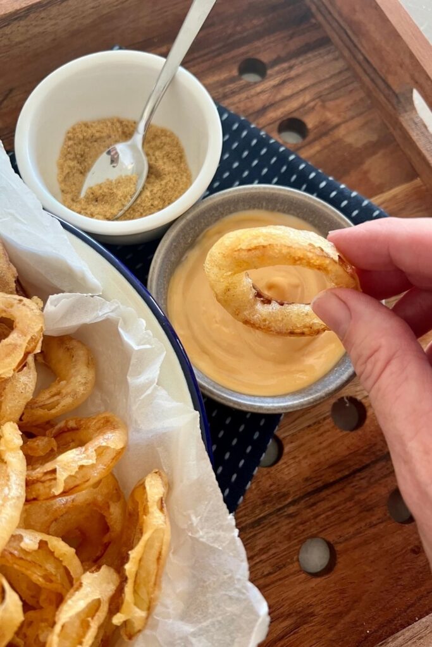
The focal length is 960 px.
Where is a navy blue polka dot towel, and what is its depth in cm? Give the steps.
Position in the image: (255, 170)
Opposite edges: (230, 510), (269, 138)
Size in pixels = √((269 − 230)² + (510 − 138)²) = 374 px
Real size ≈ 17.7 cm
Depth = focal length × real size ÷ size in pixels = 960 × 17.7 ÷ 374 = 45.4 cm
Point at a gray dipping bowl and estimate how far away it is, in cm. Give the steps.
Position in the image: (205, 221)
Opposite edges: (226, 190), (282, 411)
Size in pixels = √((282 − 226)² + (411 − 190)²) = 228 px
Real size ≈ 10.3 cm
Depth = focal length × real size ÷ size in pixels = 960 × 10.3 ÷ 228 = 43.4 cm
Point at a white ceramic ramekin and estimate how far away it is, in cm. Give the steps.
Position in the image: (112, 100)
Opposite edges: (17, 129), (221, 133)
Size in pixels = √((221 − 17)² + (133 − 129)²) = 204 px
Real size ≈ 9.4 cm
Depth = focal length × real size ÷ size in pixels = 960 × 9.4 ÷ 204 = 44.2 cm
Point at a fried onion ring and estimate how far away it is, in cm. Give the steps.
Position in the image: (143, 553)
Opposite edges: (130, 639), (155, 469)
Size in pixels = √((155 − 130)² + (639 − 469)²) = 172 px
Real size ≈ 5.8 cm
Depth = focal length × real size ÷ size in pixels = 960 × 5.8 ÷ 172 = 32.4 cm
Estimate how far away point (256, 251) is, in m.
0.378
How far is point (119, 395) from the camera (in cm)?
36.7
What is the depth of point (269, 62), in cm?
47.7
